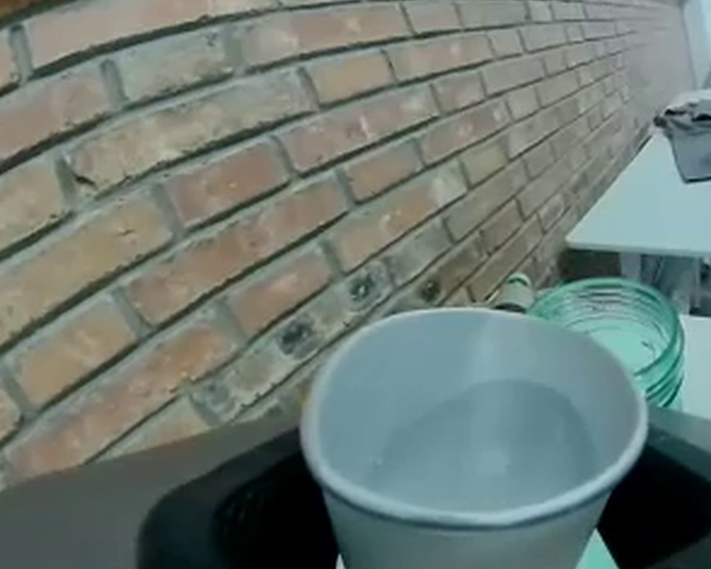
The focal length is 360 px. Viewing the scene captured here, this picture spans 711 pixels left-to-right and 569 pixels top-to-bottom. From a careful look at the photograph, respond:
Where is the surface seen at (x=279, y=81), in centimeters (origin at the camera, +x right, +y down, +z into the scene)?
(-8.5, -20.0, 34.3)

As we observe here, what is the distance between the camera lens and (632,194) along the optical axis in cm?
63.4

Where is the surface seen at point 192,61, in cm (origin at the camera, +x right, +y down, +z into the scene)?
(-15.8, -19.2, 29.8)

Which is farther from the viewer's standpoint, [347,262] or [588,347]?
[347,262]

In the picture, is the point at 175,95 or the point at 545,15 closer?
the point at 175,95

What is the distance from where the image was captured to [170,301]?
1.066 feet

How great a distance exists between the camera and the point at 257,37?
1.058 feet

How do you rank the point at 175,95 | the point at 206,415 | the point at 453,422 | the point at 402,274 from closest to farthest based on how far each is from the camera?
the point at 453,422 < the point at 175,95 < the point at 206,415 < the point at 402,274

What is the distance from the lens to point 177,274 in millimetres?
325

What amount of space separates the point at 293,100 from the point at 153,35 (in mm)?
146

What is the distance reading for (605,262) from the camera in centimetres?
70.5

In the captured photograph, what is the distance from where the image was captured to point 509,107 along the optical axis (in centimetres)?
54.2

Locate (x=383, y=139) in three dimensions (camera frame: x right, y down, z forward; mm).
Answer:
(28, -173, 418)

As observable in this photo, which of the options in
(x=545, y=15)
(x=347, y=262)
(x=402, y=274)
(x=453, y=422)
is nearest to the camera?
(x=453, y=422)

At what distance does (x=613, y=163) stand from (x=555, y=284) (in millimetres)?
503

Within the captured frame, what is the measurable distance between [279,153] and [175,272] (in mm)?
146

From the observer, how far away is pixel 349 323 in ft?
1.397

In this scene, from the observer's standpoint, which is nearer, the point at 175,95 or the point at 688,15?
the point at 175,95

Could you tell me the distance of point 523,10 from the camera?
1.781ft

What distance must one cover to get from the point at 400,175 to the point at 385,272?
0.121 metres

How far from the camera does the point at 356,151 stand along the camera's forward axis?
402 mm

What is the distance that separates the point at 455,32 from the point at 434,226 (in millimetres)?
304

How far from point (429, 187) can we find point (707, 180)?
0.657m
